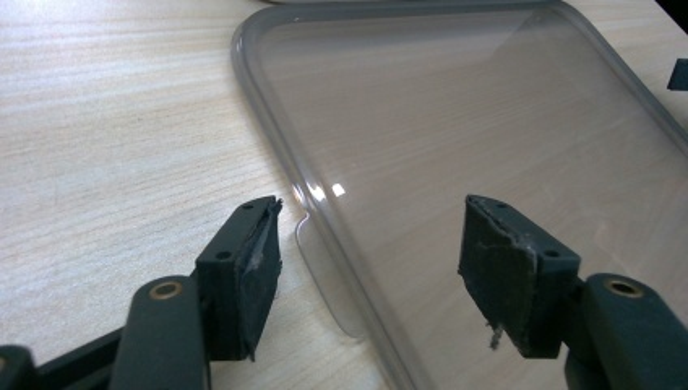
Depth reading at the spot at pixel (326, 369)? No need to be exact. Answer: Approximately 109 millimeters.
Say the depth of the spot at pixel (351, 251). No need to be exact. Answer: Approximately 130 millimeters.
what is distance of the spot at pixel (309, 171) to the camera
No need to be exact. Answer: Approximately 138 millimeters.
Check if the spot at pixel (150, 147) is closer to camera than the spot at pixel (205, 75). (yes/no) Answer: Yes.
depth check: the spot at pixel (43, 192) vs the spot at pixel (609, 249), which is farther Answer: The spot at pixel (609, 249).
How far apart are the spot at pixel (205, 75) and the spot at pixel (43, 192) in real space, point to point? No need to be exact. Answer: Approximately 68 millimeters.
What is the direct line distance between the spot at pixel (609, 249) and the spot at pixel (309, 171)? No need to be exact. Answer: Approximately 169 millimeters.
Say how far the spot at pixel (351, 251) is from the spot at pixel (150, 147). No need to be exact. Answer: Approximately 78 millimeters.
